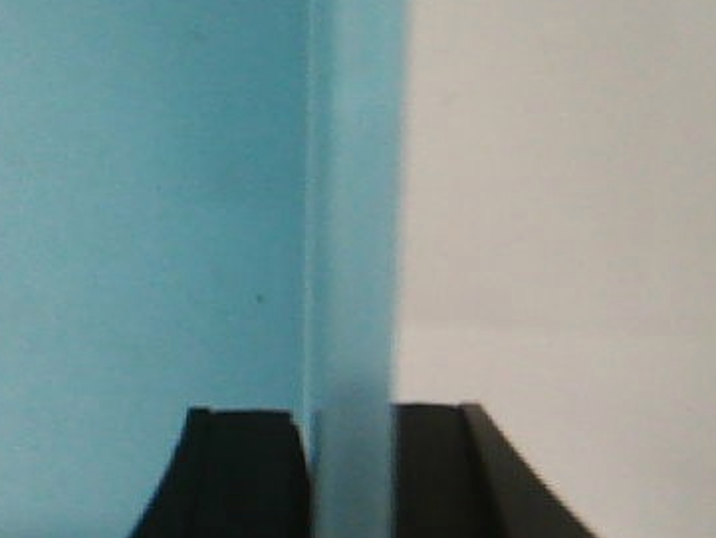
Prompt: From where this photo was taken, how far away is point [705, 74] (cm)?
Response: Around 32.9 cm.

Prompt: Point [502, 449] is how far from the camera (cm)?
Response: That's 10.1 cm.

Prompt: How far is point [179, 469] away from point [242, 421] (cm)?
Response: The distance is about 1.1 cm.

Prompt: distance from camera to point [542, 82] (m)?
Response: The depth is 0.330 m.

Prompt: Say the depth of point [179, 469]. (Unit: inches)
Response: About 3.8 in from the camera.

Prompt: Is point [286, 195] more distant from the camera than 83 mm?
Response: Yes.

